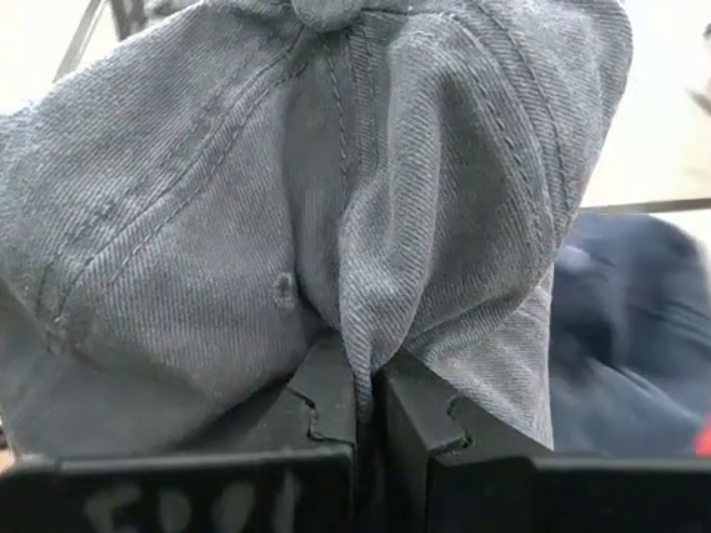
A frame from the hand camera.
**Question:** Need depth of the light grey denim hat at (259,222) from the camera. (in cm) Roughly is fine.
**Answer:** 11

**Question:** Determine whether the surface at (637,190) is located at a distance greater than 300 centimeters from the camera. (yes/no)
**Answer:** no

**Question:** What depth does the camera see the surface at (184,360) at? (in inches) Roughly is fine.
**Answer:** 4

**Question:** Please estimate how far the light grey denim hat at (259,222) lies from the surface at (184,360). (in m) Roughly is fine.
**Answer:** 0.03

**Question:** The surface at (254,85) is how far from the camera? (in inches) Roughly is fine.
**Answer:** 4

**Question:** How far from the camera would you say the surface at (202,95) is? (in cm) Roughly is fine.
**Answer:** 10

